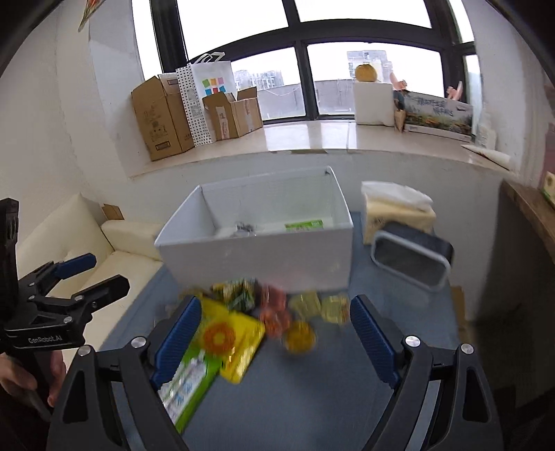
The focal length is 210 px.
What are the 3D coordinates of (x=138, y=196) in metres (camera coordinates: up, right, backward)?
(0.195, -0.621, -0.825)

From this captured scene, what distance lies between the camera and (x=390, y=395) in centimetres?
16.9

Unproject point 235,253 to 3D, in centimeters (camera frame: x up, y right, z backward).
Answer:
(-1.8, -5.1, -27.8)

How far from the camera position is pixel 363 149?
0.438 meters

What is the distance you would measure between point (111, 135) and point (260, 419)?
1.058 meters

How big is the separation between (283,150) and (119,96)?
837 mm

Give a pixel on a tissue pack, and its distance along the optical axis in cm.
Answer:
(395, 205), 31.3 cm

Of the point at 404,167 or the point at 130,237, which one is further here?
the point at 130,237

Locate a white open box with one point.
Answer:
[257,257]

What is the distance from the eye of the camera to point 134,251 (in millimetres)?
955

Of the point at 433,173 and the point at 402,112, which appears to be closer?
the point at 433,173

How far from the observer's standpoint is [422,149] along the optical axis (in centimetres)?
41.1

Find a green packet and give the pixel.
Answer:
(304, 226)

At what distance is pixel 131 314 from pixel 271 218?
36.1cm

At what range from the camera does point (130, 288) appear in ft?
2.471

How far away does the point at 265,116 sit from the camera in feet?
3.223

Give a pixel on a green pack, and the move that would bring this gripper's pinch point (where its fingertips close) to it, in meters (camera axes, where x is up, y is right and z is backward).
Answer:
(189,382), offset (-0.142, -0.107, -0.079)

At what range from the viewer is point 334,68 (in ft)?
2.351

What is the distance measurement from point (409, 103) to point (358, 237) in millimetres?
562

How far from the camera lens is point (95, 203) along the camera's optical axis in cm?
102.2

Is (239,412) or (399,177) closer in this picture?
(239,412)

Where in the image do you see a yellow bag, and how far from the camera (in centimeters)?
(231,342), 24.8 centimeters
